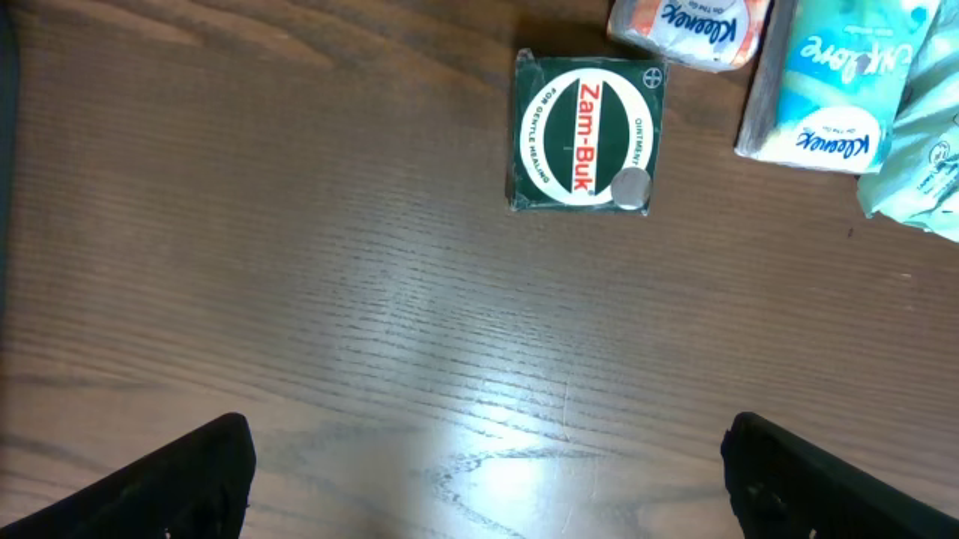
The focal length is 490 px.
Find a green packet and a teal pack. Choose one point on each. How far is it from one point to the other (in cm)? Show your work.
Green packet: at (588, 120), depth ≈ 19.9 cm
Teal pack: at (910, 192), depth ≈ 19.9 cm
Difference in the image plane ≈ 13.7 cm
Depth difference = 19.9 - 19.9 = 0.0 cm
Straight-line distance = √(difference in the image plane² + depth difference²) = √(13.7² + 0.0²) = 13.7 cm
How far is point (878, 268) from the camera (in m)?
0.24
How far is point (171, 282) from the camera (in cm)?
25.0
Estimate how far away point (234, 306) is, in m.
0.25
